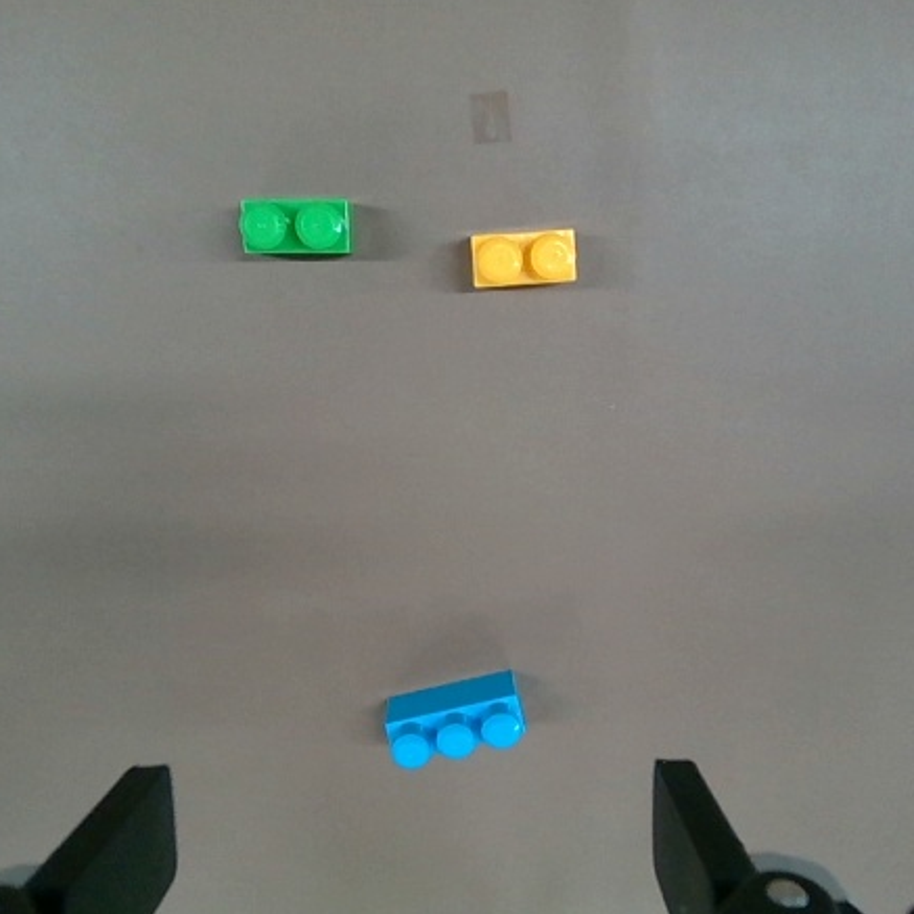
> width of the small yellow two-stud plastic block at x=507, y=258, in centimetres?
3.2 cm
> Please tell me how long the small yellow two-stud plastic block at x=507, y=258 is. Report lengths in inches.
2.4 in
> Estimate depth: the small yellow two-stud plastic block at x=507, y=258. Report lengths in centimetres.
48.3 cm
